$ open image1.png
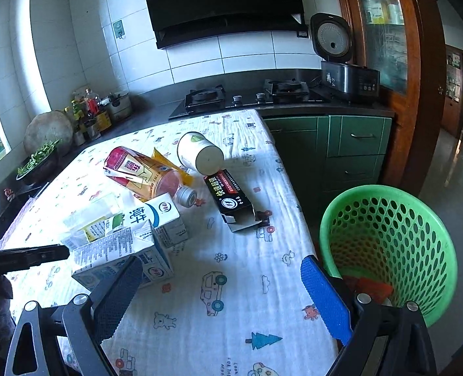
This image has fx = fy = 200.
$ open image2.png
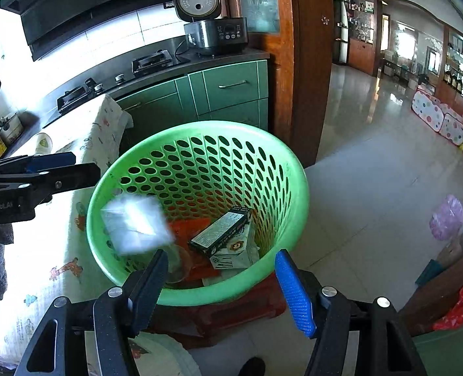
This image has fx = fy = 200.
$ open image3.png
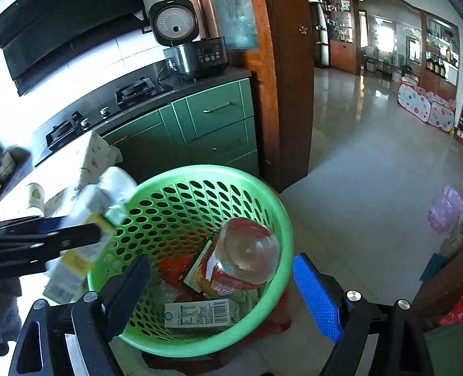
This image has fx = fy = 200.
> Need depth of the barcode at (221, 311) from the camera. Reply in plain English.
Seen from the camera, the barcode at (221, 311) lies at a depth of 240 millimetres.
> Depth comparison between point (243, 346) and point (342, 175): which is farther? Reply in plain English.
Of point (243, 346) and point (342, 175), the one with the larger depth is point (342, 175).
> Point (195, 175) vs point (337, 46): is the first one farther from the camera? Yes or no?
No
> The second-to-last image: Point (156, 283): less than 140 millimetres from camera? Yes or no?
Yes
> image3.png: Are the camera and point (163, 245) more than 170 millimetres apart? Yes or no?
Yes
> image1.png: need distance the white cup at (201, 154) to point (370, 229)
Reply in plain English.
Going straight from the white cup at (201, 154) to point (370, 229) covers 365 millimetres.
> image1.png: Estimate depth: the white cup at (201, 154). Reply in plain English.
Along the camera's viewing axis, the white cup at (201, 154) is 315 millimetres out.
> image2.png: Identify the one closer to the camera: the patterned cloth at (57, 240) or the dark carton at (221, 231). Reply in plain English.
Looking at the patterned cloth at (57, 240) and the dark carton at (221, 231), the camera sits closer to the patterned cloth.
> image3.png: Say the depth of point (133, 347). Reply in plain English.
The photo places point (133, 347) at a depth of 201 millimetres.
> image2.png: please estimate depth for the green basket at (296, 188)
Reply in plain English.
The range from the camera to the green basket at (296, 188) is 202 millimetres.
